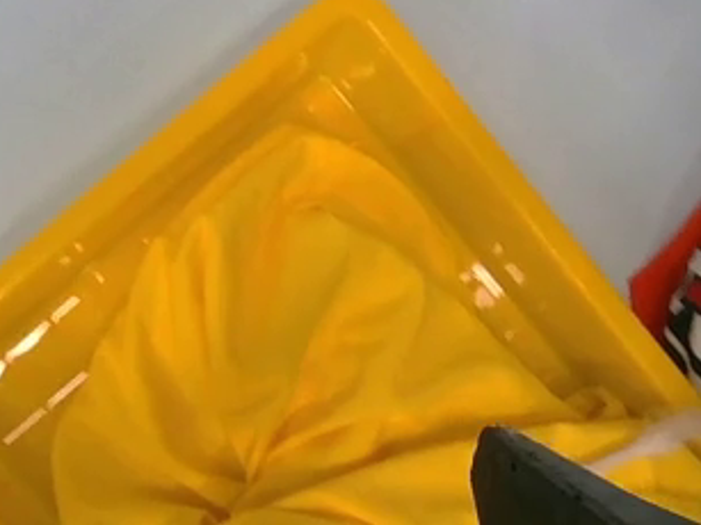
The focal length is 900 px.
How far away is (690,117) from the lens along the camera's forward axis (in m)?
0.450

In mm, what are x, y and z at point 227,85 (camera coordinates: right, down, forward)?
(-47, -66, 336)

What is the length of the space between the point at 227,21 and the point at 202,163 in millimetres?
77

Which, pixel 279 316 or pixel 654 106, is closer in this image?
pixel 279 316

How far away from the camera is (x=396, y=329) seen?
34.5 cm

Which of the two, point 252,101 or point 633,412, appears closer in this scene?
point 252,101

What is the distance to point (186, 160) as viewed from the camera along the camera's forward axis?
34.5cm

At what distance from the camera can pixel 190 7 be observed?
1.297 feet

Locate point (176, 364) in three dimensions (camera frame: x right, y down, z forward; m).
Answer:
(-0.070, 0.041, 0.352)

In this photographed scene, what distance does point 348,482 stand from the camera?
1.090 feet

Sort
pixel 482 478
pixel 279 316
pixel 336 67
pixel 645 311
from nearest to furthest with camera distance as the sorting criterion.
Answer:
pixel 482 478, pixel 279 316, pixel 336 67, pixel 645 311

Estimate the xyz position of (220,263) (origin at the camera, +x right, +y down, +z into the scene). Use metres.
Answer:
(-0.051, 0.001, 0.344)

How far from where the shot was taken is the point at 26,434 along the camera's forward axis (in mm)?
355

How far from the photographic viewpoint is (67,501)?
345 mm

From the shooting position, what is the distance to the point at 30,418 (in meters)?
0.356

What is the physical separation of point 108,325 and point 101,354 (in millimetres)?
14

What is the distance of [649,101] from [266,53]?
0.656 ft

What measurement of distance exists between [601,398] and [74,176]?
0.248m

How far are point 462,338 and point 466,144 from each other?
0.247ft

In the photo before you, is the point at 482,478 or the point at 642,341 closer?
the point at 482,478

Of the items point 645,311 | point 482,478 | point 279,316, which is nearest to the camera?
point 482,478

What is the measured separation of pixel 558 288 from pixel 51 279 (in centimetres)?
20.5

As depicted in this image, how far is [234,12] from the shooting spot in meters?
0.400
